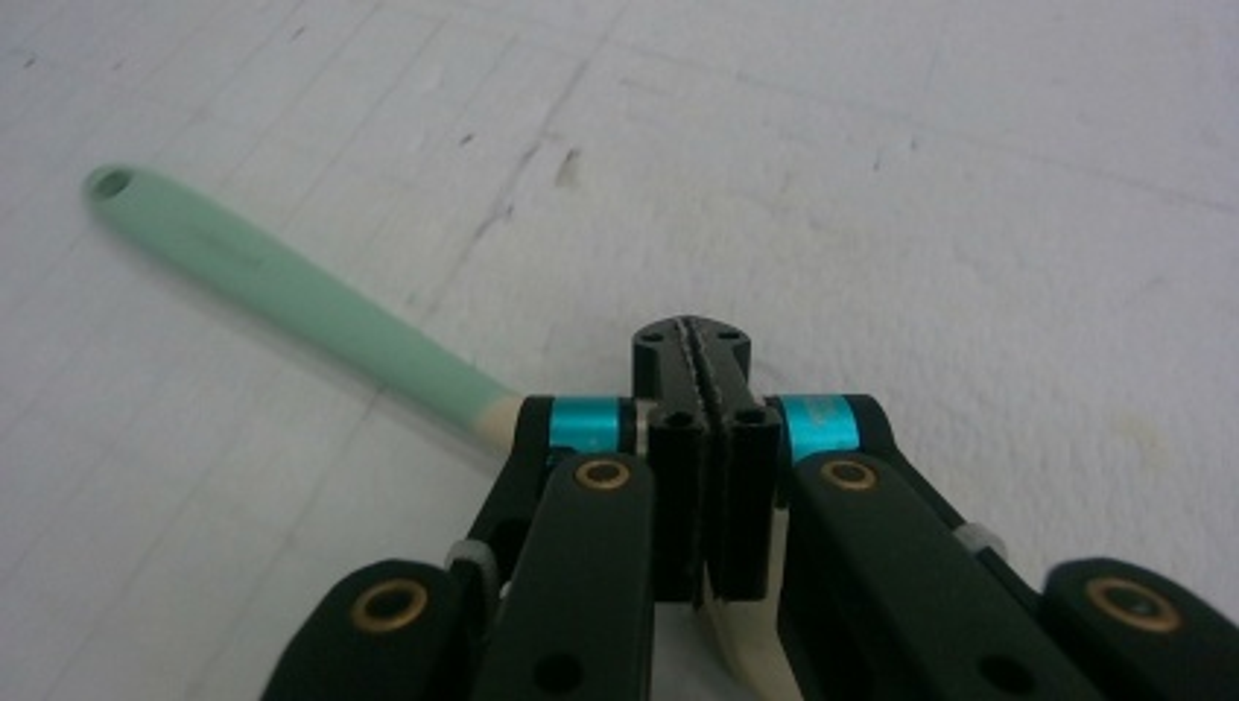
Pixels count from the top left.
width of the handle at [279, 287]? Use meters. About 0.014 meters across.
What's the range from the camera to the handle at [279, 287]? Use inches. Somewhere near 4.9 inches.
